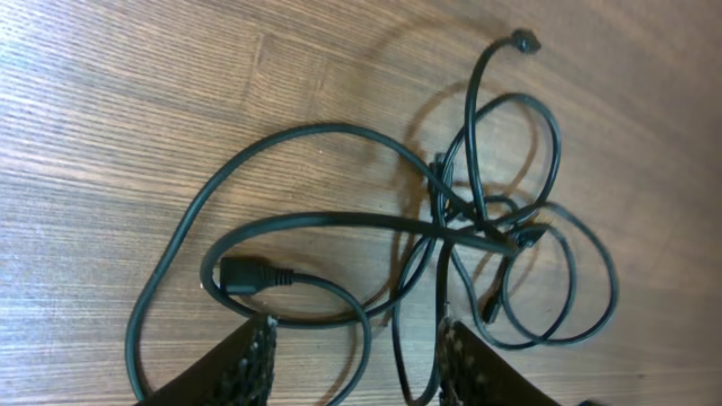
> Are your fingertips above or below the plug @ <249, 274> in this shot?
below
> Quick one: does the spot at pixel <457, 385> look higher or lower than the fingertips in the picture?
lower
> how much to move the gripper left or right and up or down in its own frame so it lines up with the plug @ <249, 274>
left: 6 centimeters, down: 6 centimeters
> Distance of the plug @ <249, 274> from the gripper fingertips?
about 13 centimeters
